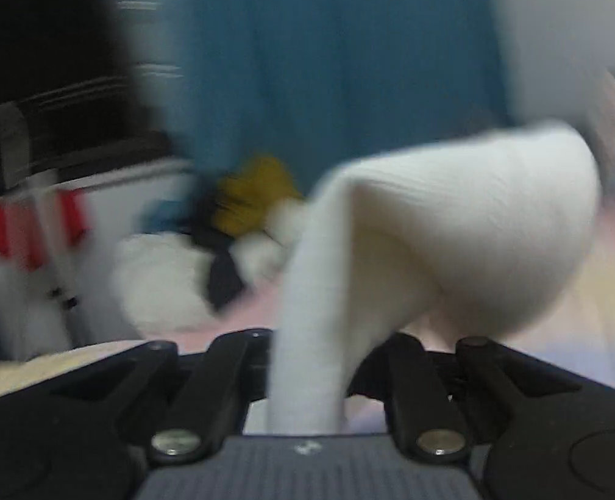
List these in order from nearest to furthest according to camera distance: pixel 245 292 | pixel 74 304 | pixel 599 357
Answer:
pixel 599 357 → pixel 245 292 → pixel 74 304

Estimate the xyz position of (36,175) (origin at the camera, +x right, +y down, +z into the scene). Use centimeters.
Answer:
(-85.7, -21.8, 123.8)

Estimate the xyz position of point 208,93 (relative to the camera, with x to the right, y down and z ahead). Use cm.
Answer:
(-35.8, -55.5, 153.1)

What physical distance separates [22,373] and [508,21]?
2240 millimetres

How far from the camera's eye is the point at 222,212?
1.34 m

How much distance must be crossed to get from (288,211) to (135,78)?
102.0 cm

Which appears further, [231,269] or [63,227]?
[63,227]

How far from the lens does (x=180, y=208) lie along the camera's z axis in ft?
4.84

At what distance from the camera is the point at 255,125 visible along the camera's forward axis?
162.6 centimetres

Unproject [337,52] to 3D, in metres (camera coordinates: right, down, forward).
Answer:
(0.121, -0.786, 1.690)

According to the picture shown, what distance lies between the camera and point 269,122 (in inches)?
65.81

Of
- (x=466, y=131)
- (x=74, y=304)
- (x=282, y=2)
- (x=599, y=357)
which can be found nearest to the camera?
(x=599, y=357)

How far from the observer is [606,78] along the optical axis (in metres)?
1.40

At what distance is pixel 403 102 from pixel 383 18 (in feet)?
1.23

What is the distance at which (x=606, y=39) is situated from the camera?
1.33 metres

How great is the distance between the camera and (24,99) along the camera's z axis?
158.8cm

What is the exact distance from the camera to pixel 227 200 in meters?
1.39

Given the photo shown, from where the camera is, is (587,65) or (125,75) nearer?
(587,65)

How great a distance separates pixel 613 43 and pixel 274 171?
1372 mm

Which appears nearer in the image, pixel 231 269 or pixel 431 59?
pixel 231 269

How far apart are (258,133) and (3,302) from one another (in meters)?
1.21

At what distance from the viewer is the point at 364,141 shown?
1800mm

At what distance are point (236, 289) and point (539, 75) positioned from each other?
1622 millimetres
